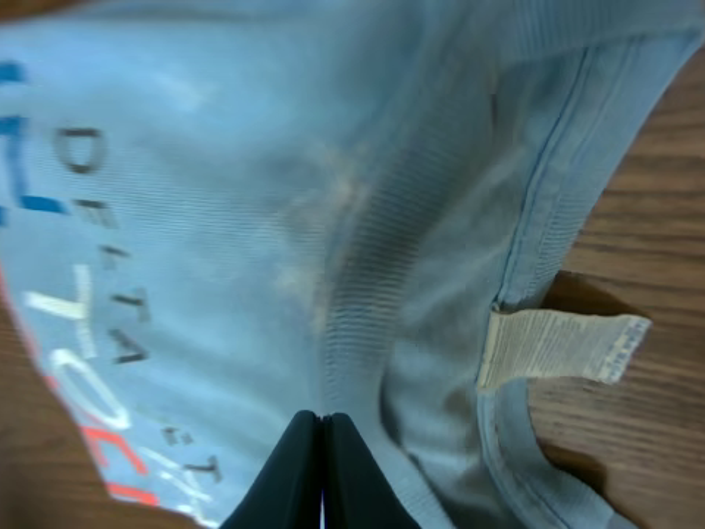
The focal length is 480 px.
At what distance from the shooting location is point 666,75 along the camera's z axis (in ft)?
0.401

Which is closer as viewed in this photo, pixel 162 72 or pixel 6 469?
pixel 162 72

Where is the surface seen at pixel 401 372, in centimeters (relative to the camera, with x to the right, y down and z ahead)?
(1.8, 3.9, 17.4)

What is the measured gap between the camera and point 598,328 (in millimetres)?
152

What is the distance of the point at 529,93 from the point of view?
0.131 meters

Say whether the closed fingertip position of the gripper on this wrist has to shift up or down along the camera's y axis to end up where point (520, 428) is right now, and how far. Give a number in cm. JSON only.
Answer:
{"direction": "down", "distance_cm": 2.5}

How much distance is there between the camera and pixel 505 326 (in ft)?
0.516

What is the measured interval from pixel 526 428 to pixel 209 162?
147mm

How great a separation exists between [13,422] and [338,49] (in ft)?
1.021

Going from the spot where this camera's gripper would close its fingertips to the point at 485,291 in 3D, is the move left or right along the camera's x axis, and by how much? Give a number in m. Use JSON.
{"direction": "right", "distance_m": 0.049}

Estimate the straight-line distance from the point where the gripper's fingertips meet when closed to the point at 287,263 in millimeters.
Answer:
84

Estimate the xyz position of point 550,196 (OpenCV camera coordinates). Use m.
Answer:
(0.056, -0.019, 0.139)

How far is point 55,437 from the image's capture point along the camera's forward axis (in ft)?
0.928

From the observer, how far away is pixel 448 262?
0.154m

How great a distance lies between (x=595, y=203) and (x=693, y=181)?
0.076ft

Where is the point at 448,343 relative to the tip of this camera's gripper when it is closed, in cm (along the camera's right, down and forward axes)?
(3.9, -0.8, 7.2)

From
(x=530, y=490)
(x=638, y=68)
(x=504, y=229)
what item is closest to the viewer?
(x=638, y=68)

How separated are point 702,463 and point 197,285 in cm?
18.5

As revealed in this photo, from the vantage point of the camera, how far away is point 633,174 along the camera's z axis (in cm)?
13.4

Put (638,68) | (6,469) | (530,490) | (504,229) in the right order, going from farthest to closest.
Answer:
1. (6,469)
2. (530,490)
3. (504,229)
4. (638,68)

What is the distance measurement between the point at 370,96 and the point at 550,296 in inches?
3.28

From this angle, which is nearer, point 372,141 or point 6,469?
point 372,141

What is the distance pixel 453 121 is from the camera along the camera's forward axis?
0.136 m

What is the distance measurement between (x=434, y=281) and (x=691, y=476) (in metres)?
0.109

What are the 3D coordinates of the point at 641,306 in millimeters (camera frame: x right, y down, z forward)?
(86, 13, 148)

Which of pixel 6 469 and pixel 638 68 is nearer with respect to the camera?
pixel 638 68

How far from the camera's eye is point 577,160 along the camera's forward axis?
13.4 centimetres
